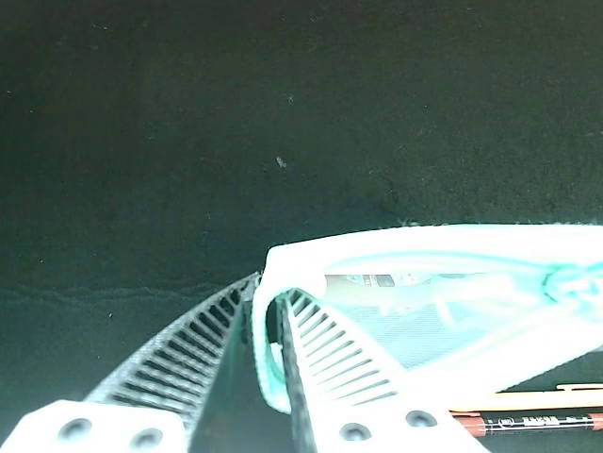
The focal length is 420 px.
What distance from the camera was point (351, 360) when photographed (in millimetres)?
100

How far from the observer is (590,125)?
0.296 meters

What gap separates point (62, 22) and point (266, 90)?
16.1 centimetres

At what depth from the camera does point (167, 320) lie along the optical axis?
283 millimetres

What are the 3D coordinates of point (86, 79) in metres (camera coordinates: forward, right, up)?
(0.306, -0.154, 0.102)

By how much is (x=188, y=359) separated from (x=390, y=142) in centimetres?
23.4

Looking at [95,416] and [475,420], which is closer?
[95,416]

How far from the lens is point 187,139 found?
0.299 meters

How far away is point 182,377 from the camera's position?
3.67 inches

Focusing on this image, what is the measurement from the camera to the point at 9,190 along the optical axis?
29.9 cm

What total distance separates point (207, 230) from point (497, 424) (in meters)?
0.222

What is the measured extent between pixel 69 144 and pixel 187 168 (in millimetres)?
86

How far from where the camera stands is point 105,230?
11.54 inches

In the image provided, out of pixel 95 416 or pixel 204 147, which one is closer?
pixel 95 416

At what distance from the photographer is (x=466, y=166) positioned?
291 millimetres

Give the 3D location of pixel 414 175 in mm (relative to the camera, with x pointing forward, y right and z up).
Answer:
(293, 77, 32)

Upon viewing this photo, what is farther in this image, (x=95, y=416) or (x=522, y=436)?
(x=522, y=436)

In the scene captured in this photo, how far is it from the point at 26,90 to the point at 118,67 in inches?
2.72

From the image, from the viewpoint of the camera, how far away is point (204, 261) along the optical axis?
289 mm

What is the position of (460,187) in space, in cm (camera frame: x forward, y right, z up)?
(28.9, 10.7, 2.3)

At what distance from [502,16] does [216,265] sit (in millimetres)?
269
